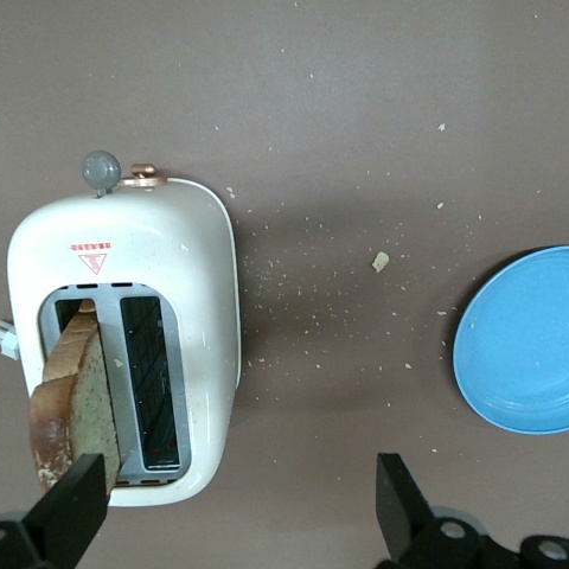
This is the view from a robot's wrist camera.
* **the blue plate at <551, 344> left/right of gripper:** right
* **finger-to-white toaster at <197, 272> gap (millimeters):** 146
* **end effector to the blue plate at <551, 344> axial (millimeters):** 298
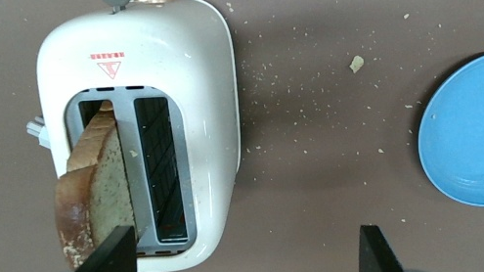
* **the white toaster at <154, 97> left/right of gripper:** left
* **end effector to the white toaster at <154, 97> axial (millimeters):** 146
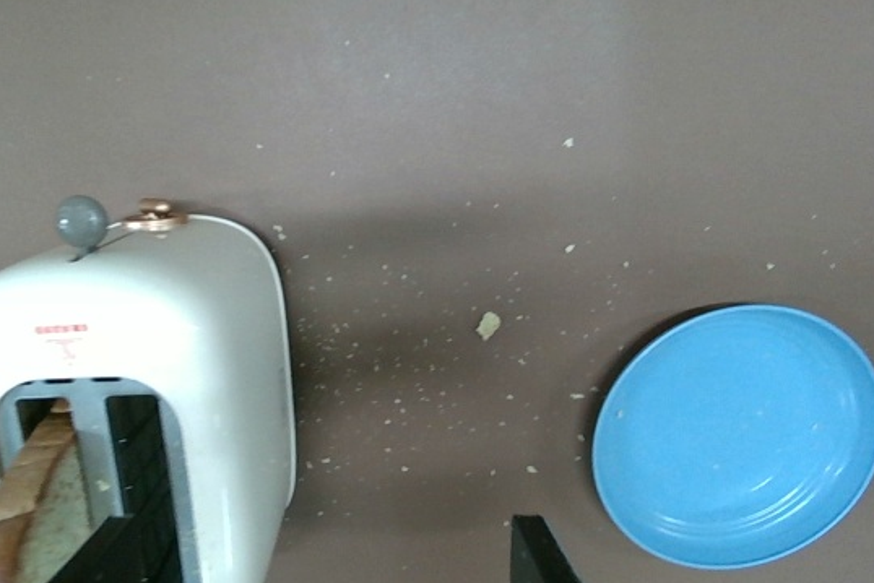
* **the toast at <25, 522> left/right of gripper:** left
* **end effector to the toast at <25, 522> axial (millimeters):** 75
